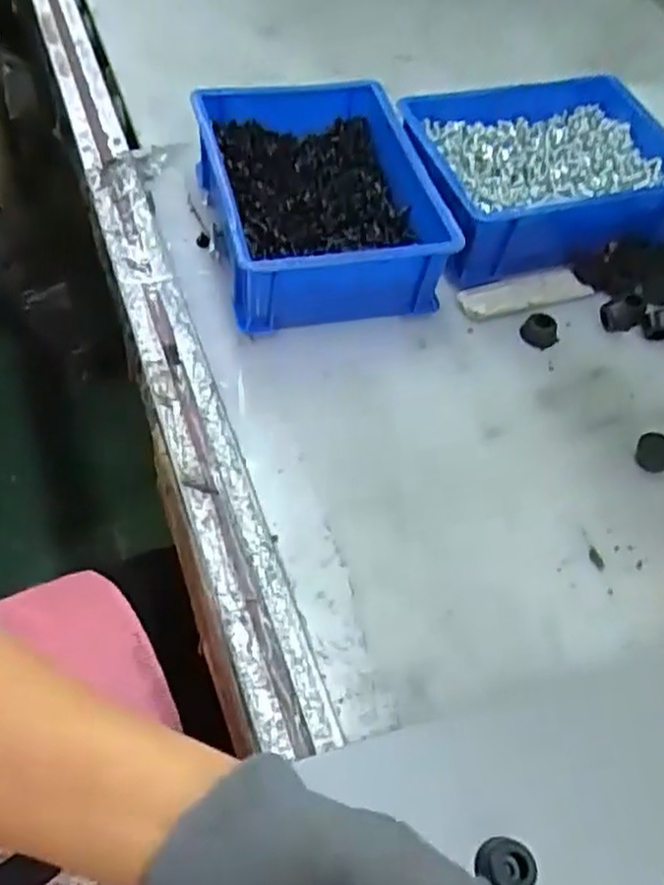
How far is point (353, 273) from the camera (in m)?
0.505
